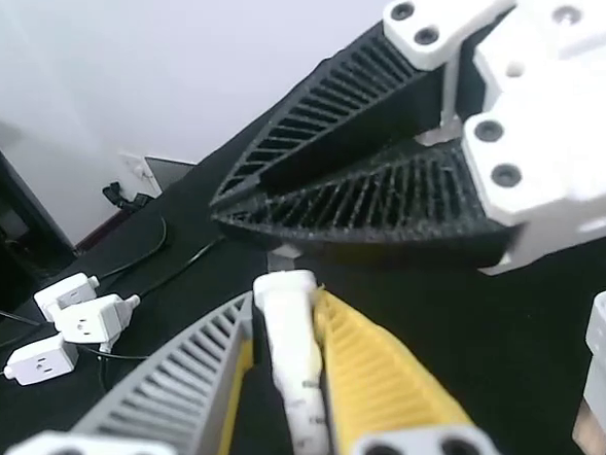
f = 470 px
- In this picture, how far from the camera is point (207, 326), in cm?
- 11.3 cm.
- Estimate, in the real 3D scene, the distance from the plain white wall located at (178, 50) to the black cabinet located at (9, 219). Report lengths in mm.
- 822 mm.
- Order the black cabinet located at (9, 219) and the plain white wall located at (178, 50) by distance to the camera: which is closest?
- The plain white wall.
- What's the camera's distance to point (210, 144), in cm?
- 118.3 cm.
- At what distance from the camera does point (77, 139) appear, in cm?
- 150.4 cm.
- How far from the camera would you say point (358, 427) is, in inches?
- 3.4 in.
